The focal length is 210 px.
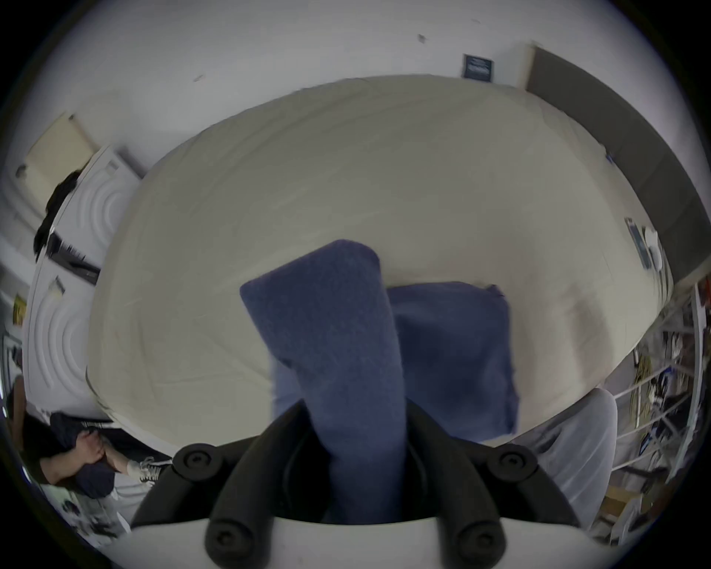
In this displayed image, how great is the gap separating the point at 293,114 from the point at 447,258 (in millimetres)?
516

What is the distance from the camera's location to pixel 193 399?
20.1cm

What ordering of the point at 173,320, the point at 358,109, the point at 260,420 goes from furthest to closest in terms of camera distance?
1. the point at 358,109
2. the point at 173,320
3. the point at 260,420

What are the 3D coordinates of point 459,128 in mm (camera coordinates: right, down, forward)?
(204, -309, 308)

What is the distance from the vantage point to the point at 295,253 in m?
0.251

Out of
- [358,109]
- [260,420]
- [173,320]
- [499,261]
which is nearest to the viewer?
[260,420]

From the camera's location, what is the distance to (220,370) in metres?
0.211

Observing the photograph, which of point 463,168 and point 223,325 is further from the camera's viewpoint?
point 463,168

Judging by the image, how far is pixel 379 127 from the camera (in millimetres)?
325

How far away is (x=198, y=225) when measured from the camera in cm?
30.5

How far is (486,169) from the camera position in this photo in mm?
264

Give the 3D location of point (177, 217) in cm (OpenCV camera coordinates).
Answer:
(-38.6, -14.7, 33.1)

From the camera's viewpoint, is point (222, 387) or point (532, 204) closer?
point (222, 387)

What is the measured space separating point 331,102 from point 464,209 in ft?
1.477

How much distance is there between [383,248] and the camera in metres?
0.237

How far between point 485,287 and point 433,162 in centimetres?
20.8

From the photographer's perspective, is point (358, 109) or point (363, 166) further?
point (358, 109)

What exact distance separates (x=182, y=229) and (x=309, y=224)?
28.3 cm

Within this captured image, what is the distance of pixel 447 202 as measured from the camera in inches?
9.83

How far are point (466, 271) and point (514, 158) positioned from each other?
11.08 inches

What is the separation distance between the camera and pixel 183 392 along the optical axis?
0.205 meters

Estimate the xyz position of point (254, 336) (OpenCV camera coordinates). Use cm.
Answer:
(-11.7, 5.9, 22.0)

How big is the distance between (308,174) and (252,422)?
0.350 metres
